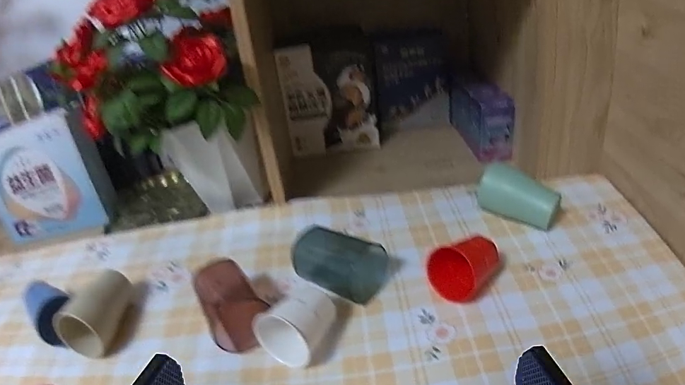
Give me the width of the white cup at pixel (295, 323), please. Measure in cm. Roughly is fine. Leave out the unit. 6
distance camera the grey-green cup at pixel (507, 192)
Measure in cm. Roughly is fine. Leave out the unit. 56
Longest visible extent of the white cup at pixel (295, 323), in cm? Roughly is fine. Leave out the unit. 9
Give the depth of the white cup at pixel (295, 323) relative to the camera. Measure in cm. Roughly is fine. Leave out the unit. 41
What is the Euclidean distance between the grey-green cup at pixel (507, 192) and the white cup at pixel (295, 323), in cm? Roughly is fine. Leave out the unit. 34
